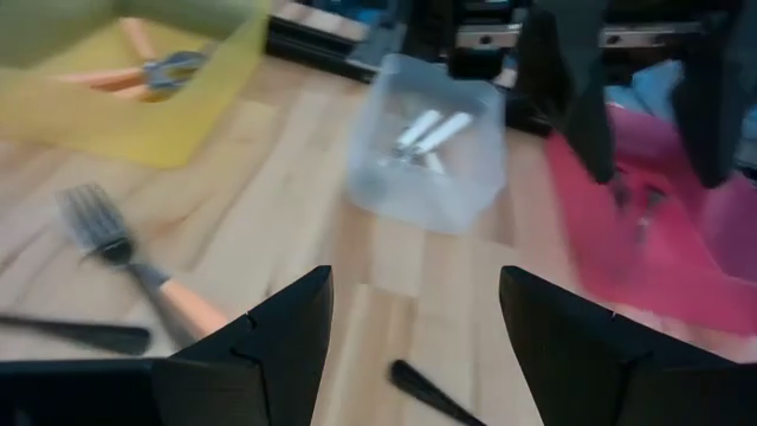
[request] To place a cup beside the orange handle seen at (206, 320) on the side away from the dark fork handle seen at (406, 378), should it go left or right of the orange handle seen at (206, 320) in the image?
[reply] left
[request] Which way would a fan aimed from the dark fork handle seen at (406, 378) at the orange handle seen at (206, 320) push the air, left or right as seen by the camera?
[reply] left
